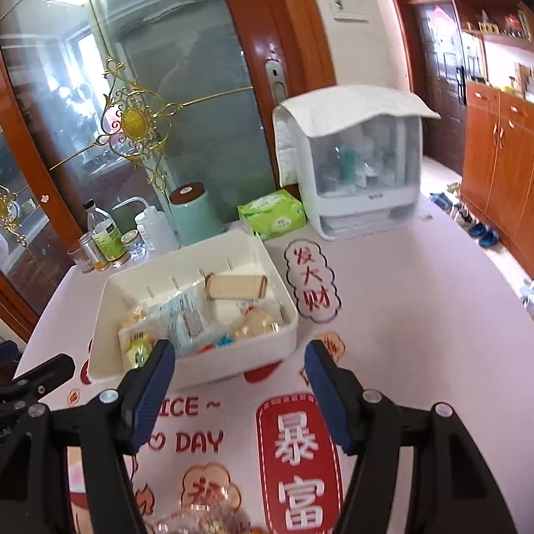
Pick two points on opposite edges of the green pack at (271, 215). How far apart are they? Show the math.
Physical size ≈ 9.5 cm
Edges: (264, 196), (279, 235)
Size in pixels = √((279 - 264)² + (235 - 196)²) = 42 px
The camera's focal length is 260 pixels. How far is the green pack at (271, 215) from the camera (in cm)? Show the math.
Depth = focal length × physical size / size in pixels = 260 × 9.5 / 42 = 58.8 cm
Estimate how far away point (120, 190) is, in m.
0.635
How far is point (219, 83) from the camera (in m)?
0.474
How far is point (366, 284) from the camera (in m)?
0.422
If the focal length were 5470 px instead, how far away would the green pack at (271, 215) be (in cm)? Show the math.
Depth = focal length × physical size / size in pixels = 5470 × 9.5 / 42 = 1237.3 cm
